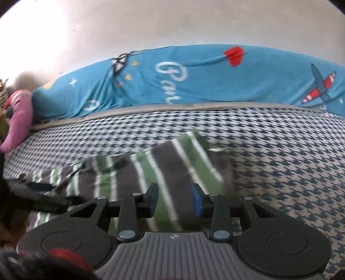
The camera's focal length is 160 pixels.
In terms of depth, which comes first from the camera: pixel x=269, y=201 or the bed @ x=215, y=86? Going with pixel x=269, y=201.
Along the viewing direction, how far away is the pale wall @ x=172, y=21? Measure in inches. Depth: 15.2 inches.
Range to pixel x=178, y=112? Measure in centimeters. Its depth is about 40.4 centimeters.
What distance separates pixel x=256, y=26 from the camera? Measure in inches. It's about 13.8 inches away.
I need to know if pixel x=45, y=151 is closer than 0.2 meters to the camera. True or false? False.
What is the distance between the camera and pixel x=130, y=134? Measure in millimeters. Around 355 millimeters.
